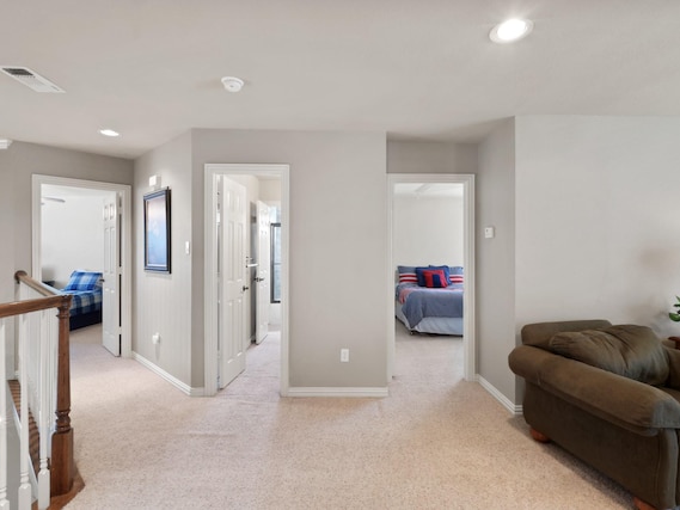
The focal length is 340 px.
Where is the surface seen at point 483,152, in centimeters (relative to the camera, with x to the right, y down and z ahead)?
(136, -98, 324)

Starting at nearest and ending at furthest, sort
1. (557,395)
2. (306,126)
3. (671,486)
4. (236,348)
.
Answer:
(671,486), (557,395), (306,126), (236,348)

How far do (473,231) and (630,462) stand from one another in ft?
6.87

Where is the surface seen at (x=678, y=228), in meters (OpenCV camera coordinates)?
(2.67, -0.21, 2.67)

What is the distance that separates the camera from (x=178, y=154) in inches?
125

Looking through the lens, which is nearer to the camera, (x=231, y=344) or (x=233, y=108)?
(x=233, y=108)

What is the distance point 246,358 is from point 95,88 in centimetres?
292

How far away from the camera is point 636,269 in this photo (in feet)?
8.74

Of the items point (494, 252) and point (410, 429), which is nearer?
point (410, 429)

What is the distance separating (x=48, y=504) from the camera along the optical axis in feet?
5.72

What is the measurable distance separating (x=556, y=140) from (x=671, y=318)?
5.10ft

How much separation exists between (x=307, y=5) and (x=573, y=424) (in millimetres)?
2597

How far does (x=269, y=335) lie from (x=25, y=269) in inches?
113

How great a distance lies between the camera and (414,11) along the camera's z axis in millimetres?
1514

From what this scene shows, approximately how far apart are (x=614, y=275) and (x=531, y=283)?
0.67 metres

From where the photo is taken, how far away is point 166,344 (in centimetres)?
338

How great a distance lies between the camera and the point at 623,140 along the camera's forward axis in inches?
105

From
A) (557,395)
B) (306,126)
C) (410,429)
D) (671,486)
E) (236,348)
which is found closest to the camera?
(671,486)

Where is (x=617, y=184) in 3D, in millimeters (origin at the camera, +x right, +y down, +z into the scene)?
(2176, -553, 2658)

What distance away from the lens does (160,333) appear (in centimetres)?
346

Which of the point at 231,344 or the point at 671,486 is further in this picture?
the point at 231,344

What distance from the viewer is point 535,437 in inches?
90.1

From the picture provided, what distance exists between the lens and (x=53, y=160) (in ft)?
11.7
